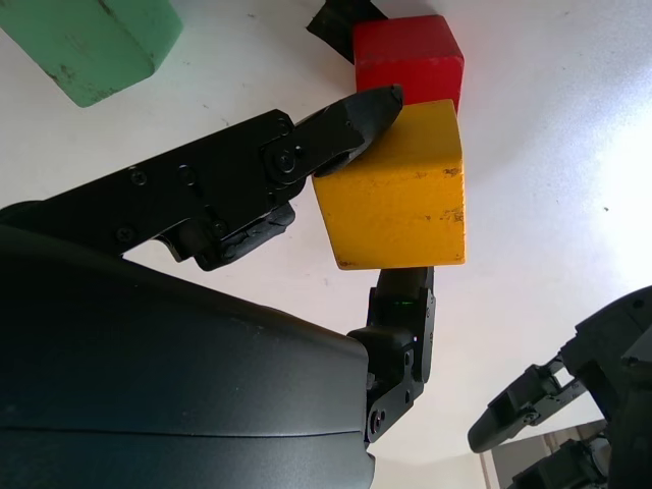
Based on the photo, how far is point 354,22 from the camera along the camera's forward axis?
20.0cm

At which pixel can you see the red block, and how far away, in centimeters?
(408, 60), 16.6 centimeters

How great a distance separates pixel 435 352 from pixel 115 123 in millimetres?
381

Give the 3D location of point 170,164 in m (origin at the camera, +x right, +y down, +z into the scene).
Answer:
(-0.032, -0.016, 0.078)

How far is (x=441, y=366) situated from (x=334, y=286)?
7.82 inches

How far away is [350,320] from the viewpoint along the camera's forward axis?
0.41 metres

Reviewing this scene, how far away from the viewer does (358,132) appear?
0.10 metres

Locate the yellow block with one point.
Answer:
(392,200)

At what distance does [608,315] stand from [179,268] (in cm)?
31.7

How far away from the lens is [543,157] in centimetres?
25.8

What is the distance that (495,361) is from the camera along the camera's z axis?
467 mm

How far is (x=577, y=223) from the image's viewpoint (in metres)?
0.30

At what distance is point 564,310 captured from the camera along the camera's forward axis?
0.39 metres

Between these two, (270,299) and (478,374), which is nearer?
(270,299)

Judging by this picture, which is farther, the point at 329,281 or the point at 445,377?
the point at 445,377

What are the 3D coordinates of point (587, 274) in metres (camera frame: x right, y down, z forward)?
(0.220, 0.025, 0.345)

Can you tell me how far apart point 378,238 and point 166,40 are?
14.3 cm

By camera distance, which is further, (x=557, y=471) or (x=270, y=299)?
(x=270, y=299)

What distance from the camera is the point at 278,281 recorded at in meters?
0.36
